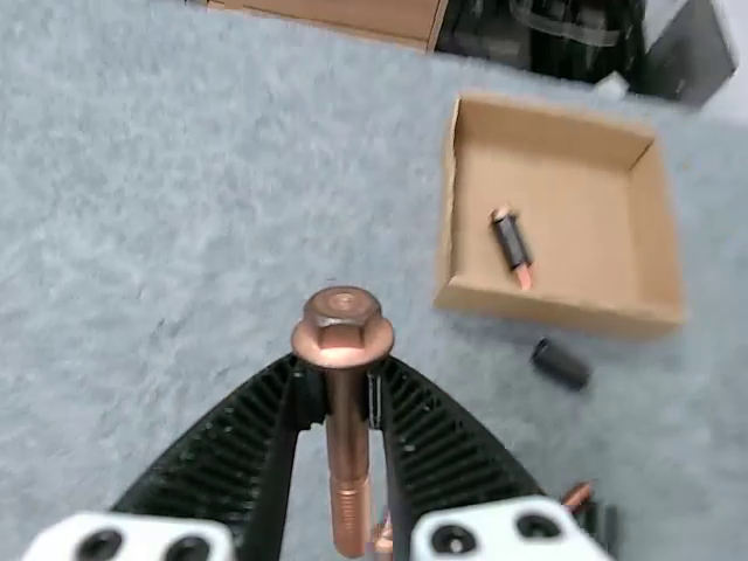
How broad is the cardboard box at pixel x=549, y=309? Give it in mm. approx. 151 mm
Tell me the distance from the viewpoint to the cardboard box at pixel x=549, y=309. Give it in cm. approx. 32.5 cm
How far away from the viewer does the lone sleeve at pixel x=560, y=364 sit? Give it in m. approx. 0.323 m
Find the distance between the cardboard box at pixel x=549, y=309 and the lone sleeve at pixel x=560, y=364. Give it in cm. approx. 3.4 cm
